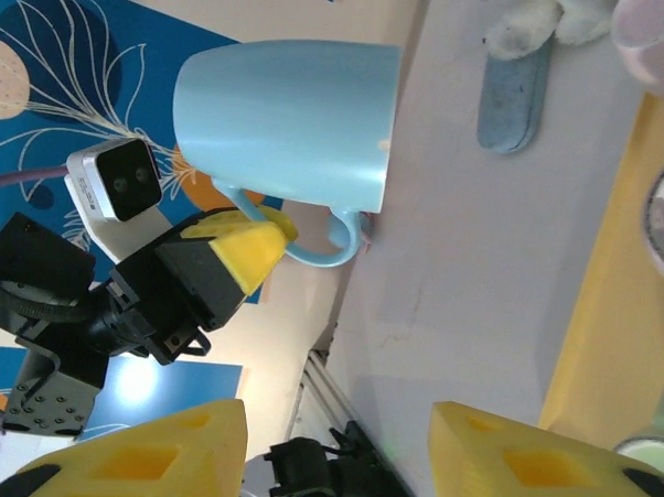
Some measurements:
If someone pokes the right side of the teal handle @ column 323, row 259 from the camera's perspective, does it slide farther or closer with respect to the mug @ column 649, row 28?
Farther
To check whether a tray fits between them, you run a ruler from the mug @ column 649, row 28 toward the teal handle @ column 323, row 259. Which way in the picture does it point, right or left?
Left
